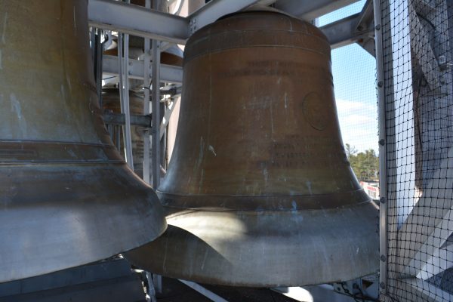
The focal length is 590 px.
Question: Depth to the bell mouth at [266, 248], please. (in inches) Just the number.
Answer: 110.8

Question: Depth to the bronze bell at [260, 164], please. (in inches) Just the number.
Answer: 121.5

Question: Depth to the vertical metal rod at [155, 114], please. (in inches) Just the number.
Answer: 172.5

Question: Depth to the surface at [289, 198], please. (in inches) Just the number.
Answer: 118.2

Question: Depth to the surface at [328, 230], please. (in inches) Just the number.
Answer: 114.5

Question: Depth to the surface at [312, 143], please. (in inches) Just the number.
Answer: 124.4

